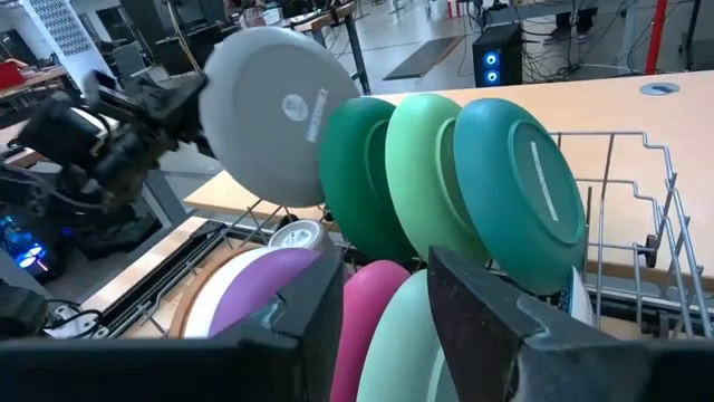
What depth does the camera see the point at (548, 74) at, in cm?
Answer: 275.0
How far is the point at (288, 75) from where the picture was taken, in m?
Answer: 0.491
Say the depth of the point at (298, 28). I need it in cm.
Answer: 290.3
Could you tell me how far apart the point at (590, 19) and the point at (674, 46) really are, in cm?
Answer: 85.6
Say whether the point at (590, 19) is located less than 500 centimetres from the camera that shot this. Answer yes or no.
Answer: Yes.
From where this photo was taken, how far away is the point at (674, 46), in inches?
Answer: 101.7
